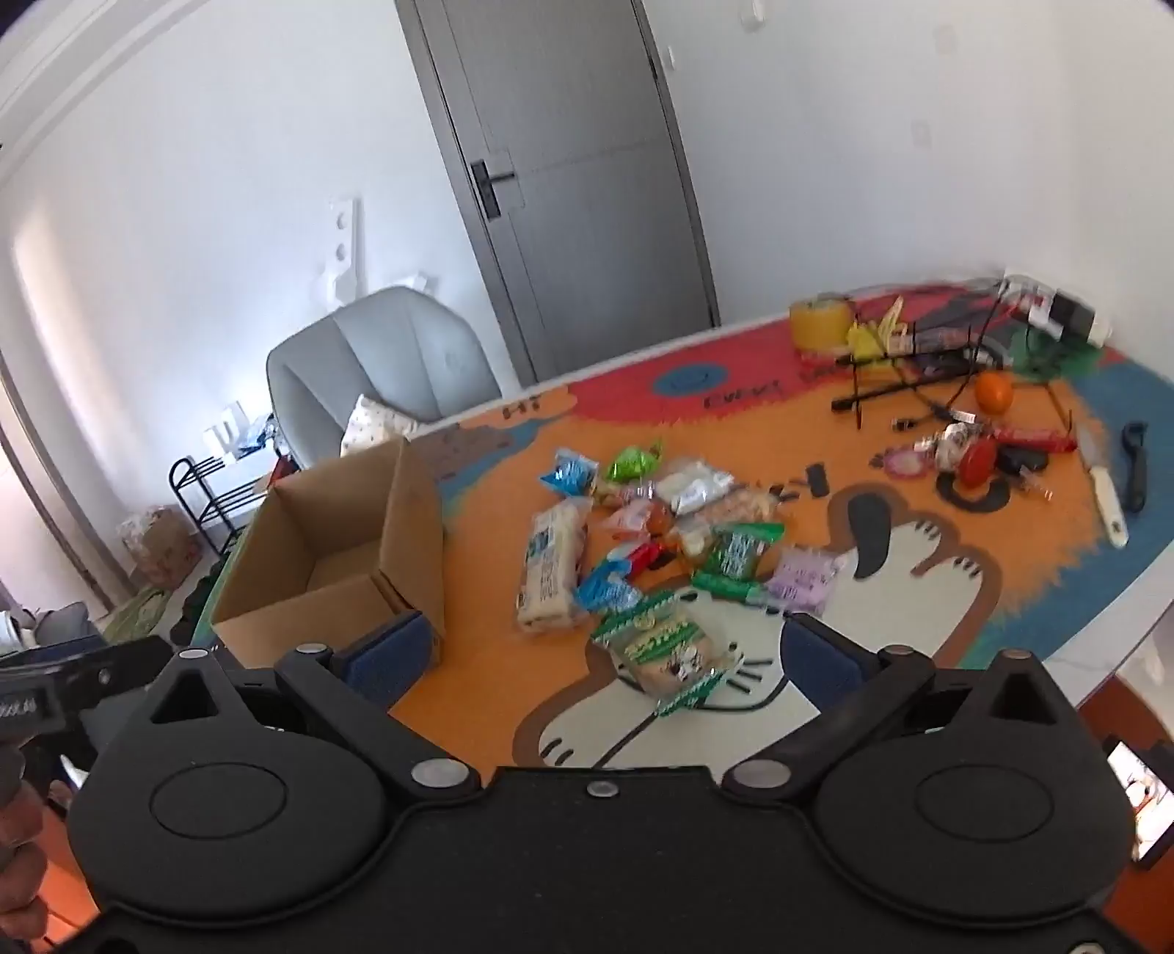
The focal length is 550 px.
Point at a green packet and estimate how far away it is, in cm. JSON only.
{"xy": [739, 544], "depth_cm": 34.9}
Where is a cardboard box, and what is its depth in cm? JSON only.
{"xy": [340, 551], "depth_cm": 52.8}
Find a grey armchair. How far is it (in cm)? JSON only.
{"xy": [397, 349], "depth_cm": 110.2}
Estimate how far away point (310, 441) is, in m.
0.95
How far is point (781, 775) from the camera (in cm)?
5.6
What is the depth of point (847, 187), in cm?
99.1
